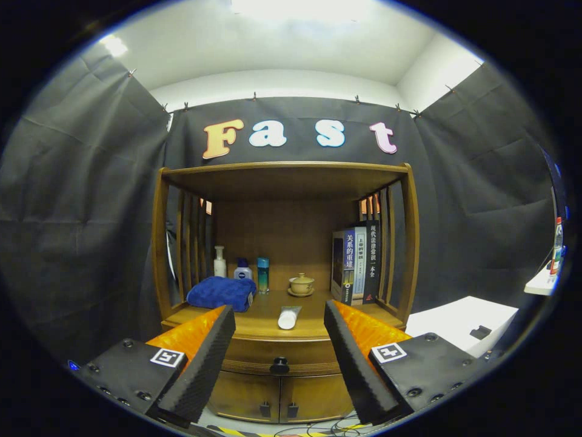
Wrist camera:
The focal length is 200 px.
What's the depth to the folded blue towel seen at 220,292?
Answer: 48.1 cm.
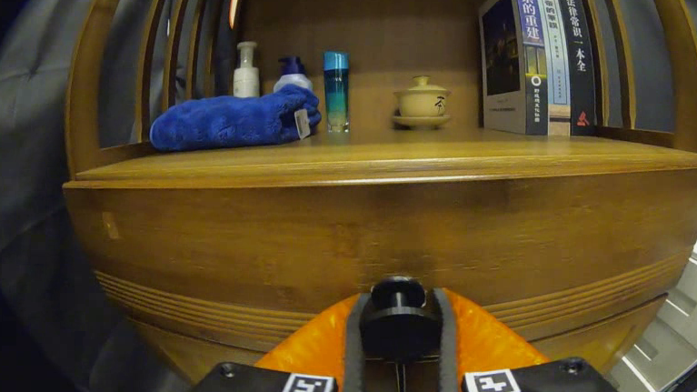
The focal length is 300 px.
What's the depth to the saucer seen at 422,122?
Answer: 40.2 cm.
